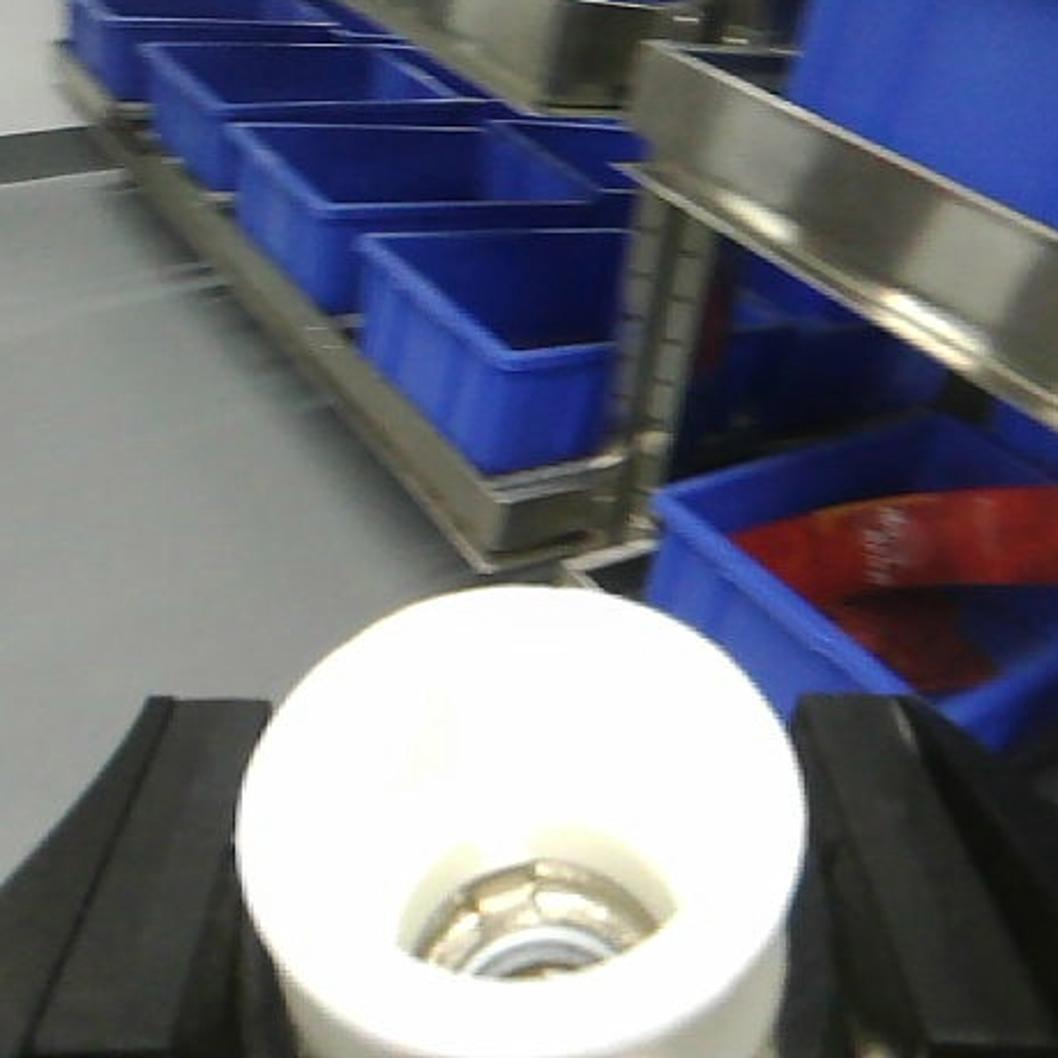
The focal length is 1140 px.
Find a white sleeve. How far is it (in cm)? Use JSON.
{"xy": [519, 768], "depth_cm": 10.8}
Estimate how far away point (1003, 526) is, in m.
1.098
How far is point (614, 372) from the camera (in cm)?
132.4
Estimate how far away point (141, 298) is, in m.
2.264
